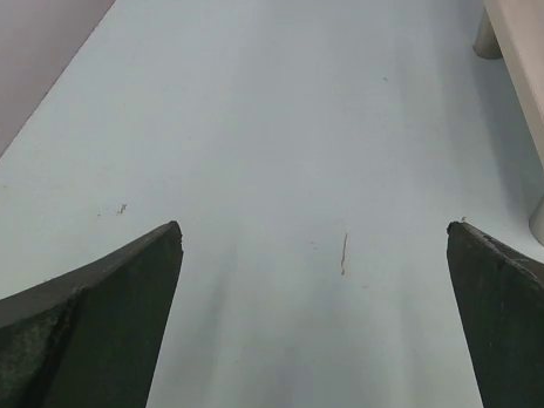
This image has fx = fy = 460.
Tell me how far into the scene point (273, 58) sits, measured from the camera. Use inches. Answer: 13.5 in.
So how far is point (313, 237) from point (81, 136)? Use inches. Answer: 7.0 in.
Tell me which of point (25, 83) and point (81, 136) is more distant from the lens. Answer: Point (25, 83).
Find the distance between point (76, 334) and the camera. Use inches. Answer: 3.6 in.
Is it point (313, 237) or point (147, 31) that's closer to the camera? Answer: Point (313, 237).
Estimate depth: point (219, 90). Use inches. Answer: 12.9 in.
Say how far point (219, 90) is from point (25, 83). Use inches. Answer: 6.6 in.
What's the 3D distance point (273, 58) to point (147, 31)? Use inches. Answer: 4.5 in.
